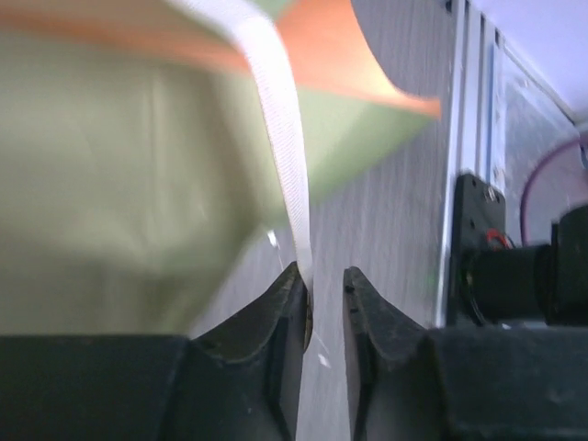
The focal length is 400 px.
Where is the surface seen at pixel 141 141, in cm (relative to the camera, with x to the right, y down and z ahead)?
(-7.3, -3.8, 19.7)

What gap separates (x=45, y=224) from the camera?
0.173 meters

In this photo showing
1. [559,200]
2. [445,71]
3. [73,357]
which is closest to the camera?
[73,357]

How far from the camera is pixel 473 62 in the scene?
403 millimetres

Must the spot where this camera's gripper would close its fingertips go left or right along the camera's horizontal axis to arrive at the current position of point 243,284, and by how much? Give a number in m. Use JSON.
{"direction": "left", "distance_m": 0.038}

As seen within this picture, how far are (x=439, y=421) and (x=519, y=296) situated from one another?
29.4 cm

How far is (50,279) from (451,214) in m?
0.291

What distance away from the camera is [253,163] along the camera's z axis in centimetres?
22.2

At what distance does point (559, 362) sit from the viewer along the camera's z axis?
0.031 meters

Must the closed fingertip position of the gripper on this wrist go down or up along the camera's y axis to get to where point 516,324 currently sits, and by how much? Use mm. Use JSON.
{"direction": "down", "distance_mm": 61}

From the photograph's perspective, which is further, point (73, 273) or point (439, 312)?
point (439, 312)

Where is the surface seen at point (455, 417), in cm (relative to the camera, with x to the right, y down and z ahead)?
(1.2, 1.5, 2.9)

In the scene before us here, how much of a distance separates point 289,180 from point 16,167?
0.407 ft

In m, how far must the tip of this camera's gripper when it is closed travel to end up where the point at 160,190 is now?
0.097

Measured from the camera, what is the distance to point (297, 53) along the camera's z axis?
0.252 m

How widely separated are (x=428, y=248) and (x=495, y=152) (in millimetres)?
159

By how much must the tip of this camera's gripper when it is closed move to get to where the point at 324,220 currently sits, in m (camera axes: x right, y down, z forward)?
(0.010, -0.019, 0.107)

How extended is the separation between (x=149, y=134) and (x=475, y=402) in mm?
197

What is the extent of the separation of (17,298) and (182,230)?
7.0cm

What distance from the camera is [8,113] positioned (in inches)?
6.81

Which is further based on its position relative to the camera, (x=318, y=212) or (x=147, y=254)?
(x=318, y=212)

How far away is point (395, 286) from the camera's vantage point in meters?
0.282

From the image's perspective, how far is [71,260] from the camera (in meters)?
0.176

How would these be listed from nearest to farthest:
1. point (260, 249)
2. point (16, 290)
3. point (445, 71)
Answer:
point (16, 290) → point (260, 249) → point (445, 71)

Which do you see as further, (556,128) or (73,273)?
(556,128)

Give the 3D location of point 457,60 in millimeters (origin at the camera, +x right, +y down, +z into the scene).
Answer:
(166, -162, 388)

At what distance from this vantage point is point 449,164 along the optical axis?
347 mm
